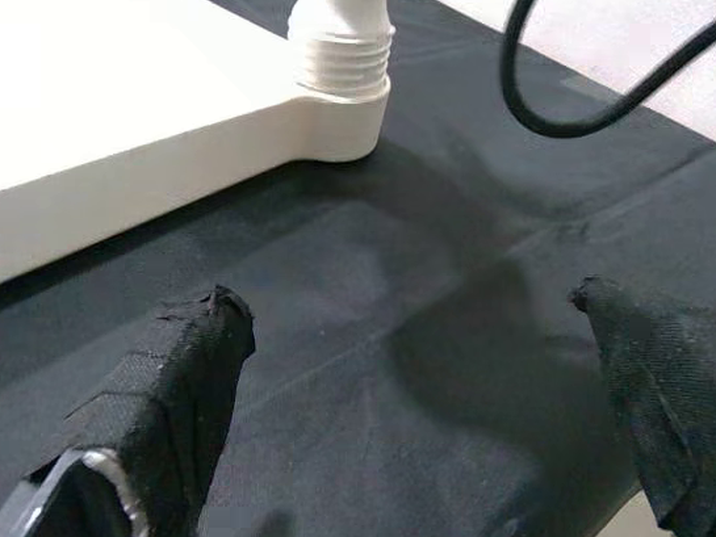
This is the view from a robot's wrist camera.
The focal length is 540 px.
**Question:** What's the length of the vector from the surface at (335,264) to the surface at (643,260)? Reply in plain English.
**Answer:** Going straight from the surface at (335,264) to the surface at (643,260) covers 158 millimeters.

**Question:** What's the length of the vector from the surface at (653,257) to the surface at (72,482)? Reply in plain English.
**Answer:** Going straight from the surface at (653,257) to the surface at (72,482) covers 273 millimeters.

**Question:** What's the length of the vector from the surface at (187,482) to the surface at (523,168)? Reply in plain English.
**Answer:** Going straight from the surface at (187,482) to the surface at (523,168) covers 275 millimeters.

**Question:** Please report the distance between the lens and the surface at (72,482). Reply in plain English.
**Answer:** In this image, the depth of the surface at (72,482) is roughly 60 millimeters.

**Question:** is the camera less than 500 millimeters away from the surface at (653,257)
(yes/no)
**Answer:** Yes

